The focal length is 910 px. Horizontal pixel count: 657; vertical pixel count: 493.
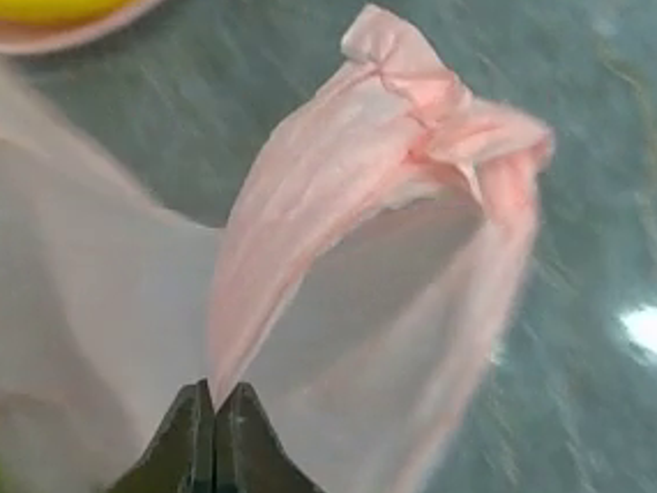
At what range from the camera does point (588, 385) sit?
12.93 inches

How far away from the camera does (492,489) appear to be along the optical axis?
1.117 ft

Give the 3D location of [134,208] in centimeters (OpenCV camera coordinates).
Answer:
(-7.4, -1.4, 34.0)

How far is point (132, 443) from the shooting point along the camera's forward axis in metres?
0.35

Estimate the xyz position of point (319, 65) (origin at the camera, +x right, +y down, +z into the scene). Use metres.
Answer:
(-0.004, -0.065, 0.329)

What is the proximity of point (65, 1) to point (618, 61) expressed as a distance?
186 mm

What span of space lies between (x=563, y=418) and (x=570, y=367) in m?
0.02

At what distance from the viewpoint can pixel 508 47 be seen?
317 millimetres

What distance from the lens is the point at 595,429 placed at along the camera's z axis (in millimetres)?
330

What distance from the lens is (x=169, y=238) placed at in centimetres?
34.1

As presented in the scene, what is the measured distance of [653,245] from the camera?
0.32m

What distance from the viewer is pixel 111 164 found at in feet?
1.15

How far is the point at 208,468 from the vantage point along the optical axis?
0.10 meters

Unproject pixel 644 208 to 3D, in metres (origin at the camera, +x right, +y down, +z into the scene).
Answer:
(0.105, -0.012, 0.316)

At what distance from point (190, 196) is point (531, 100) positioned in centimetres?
12.8

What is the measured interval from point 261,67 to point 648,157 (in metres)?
0.14
